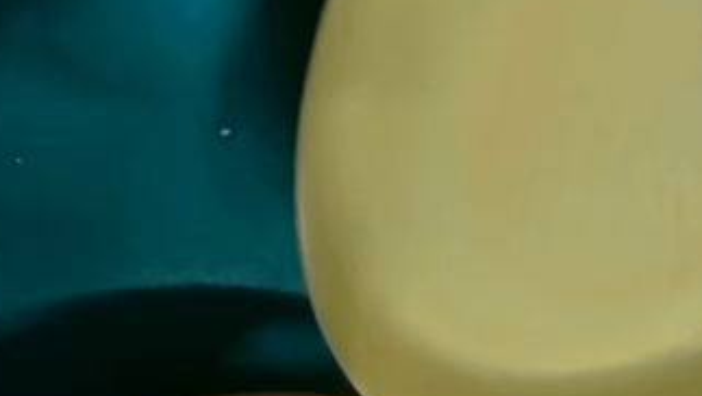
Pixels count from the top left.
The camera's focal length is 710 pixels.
### Estimate how far from the lens the point at (x=500, y=164) is. Give it in cm. Number only.
15.0

### Distance from the point at (x=500, y=164) to the point at (x=544, y=68) (cm)? Number only.
2.2

### Quick one: depth of the point at (x=440, y=1) (cm)? Number only.
12.9

### For this image, is the point at (x=296, y=122) less than 20 cm away from the camera?
Yes.

### quick check: the point at (x=555, y=340) or the point at (x=1, y=314) closer to cam?
point at (x=1, y=314)

